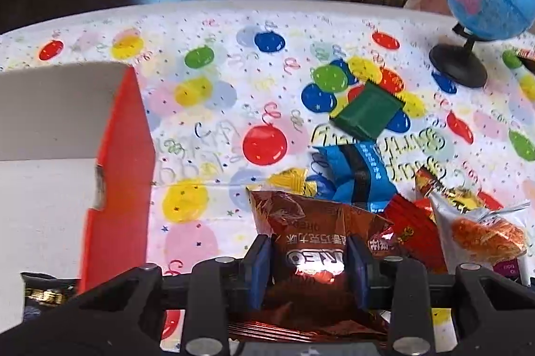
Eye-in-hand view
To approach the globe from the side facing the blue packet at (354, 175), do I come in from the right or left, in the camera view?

left

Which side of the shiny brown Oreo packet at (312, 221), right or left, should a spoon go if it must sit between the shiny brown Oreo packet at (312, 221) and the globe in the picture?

right

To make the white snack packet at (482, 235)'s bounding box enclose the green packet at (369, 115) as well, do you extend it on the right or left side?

left

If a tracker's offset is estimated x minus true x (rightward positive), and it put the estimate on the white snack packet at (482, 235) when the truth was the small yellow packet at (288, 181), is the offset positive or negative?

positive

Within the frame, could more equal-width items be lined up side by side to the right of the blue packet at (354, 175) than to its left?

no

